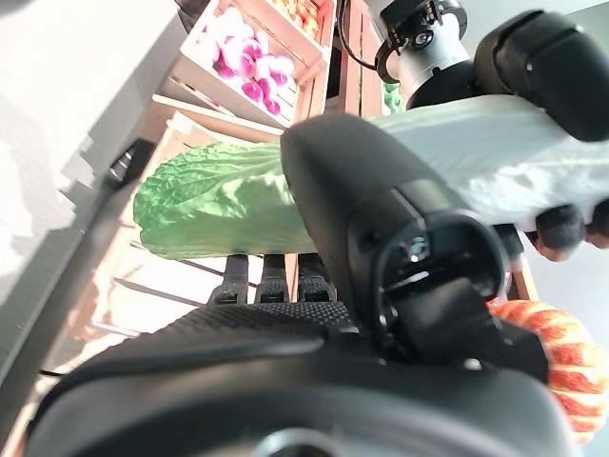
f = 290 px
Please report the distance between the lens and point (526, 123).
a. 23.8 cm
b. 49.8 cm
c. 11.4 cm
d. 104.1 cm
c
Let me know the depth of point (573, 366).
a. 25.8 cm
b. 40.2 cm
b
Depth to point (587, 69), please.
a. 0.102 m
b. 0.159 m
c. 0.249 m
a
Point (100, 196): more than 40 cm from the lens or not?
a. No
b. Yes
b
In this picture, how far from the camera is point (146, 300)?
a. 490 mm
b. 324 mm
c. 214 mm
a
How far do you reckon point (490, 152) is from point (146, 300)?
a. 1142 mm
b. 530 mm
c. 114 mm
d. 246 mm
b
